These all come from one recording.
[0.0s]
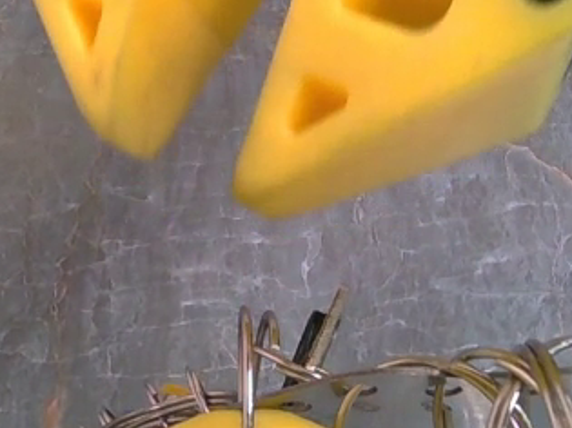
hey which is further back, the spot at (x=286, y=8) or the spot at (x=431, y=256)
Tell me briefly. The spot at (x=286, y=8) is more distant.
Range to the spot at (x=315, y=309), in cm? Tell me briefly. Roughly 25.4 cm.
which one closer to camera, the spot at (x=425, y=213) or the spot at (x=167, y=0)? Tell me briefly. The spot at (x=167, y=0) is closer.
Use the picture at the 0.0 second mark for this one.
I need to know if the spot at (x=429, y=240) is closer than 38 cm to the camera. yep
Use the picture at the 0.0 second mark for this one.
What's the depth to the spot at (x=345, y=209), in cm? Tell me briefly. About 27.9 cm from the camera.
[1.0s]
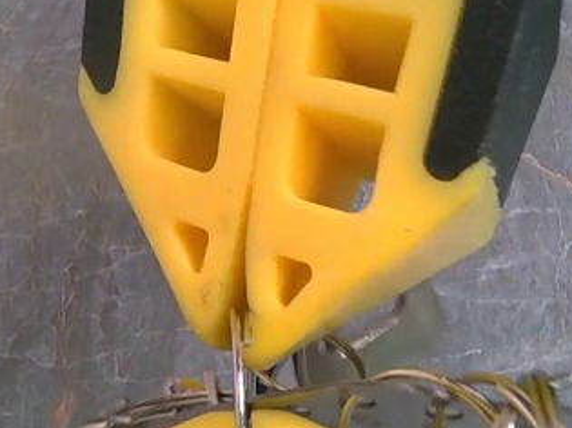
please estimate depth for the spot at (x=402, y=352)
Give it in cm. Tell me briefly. It's 25.2 cm away.
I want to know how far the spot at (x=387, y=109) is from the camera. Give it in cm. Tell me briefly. 7.5 cm.
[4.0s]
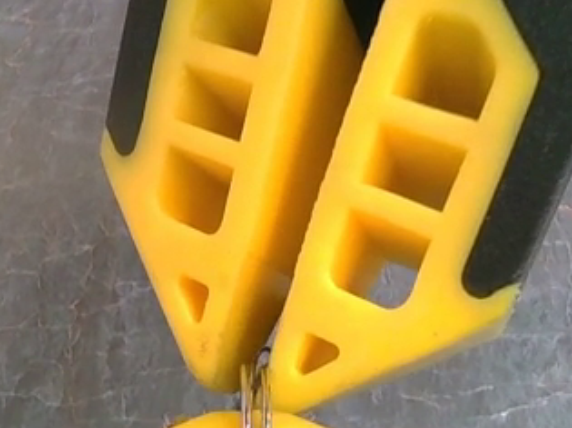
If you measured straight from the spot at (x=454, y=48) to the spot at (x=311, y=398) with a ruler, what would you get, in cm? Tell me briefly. Straight line: 4.7 cm.
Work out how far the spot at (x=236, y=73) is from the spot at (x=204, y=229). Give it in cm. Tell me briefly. Close to 2.5 cm.
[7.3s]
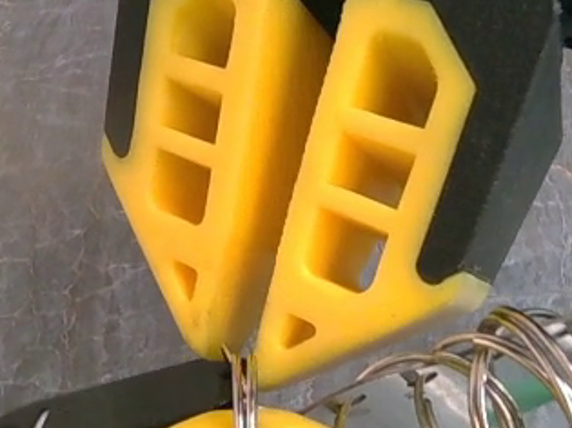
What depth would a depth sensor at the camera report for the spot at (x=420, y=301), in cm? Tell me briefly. Around 9.5 cm.
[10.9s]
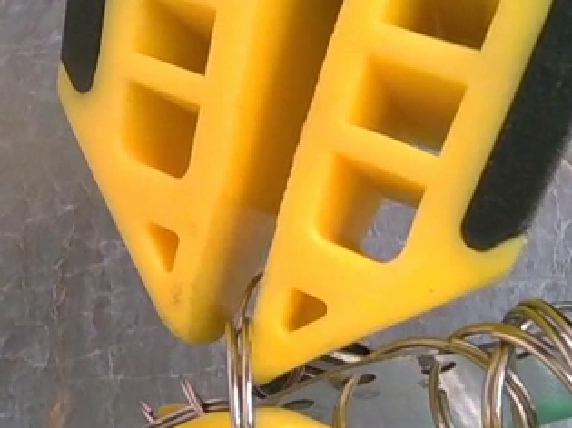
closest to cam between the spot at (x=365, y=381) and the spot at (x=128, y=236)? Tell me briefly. The spot at (x=128, y=236) sits closer.
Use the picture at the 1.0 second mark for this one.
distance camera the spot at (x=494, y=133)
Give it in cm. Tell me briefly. 7.3 cm, roughly.
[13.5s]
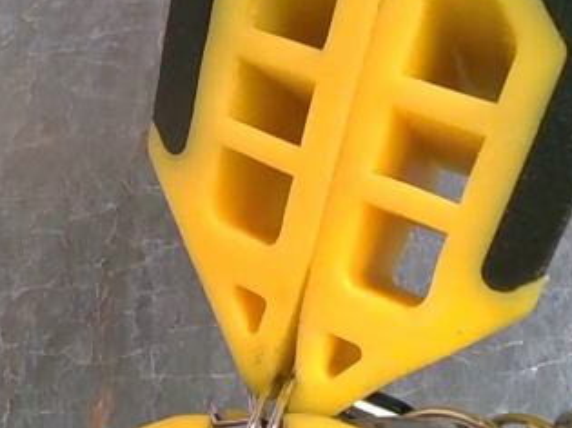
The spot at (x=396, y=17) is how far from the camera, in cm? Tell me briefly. 7.7 cm or so.
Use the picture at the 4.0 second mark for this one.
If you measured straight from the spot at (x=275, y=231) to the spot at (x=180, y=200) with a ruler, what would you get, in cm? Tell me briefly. Somewhere around 1.5 cm.
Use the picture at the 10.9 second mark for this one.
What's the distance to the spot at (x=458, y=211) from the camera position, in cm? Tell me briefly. Maybe 7.5 cm.
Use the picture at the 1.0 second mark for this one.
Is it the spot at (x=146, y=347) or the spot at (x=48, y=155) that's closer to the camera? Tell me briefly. The spot at (x=146, y=347), it seems.
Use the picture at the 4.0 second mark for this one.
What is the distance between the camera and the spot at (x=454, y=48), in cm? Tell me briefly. Looks like 8.6 cm.
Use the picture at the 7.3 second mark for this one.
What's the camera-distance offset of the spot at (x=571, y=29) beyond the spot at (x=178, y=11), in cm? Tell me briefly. 2.5 cm.
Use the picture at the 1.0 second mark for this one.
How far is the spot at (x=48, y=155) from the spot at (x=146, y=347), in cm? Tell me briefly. It comes to 10.0 cm.
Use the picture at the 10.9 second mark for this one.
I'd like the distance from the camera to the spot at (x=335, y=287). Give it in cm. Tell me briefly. The depth is 8.2 cm.
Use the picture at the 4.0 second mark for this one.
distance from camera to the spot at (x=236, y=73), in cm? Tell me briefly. About 9.2 cm from the camera.
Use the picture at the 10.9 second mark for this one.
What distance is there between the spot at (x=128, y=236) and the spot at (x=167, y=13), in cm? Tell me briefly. I'd say 2.9 cm.
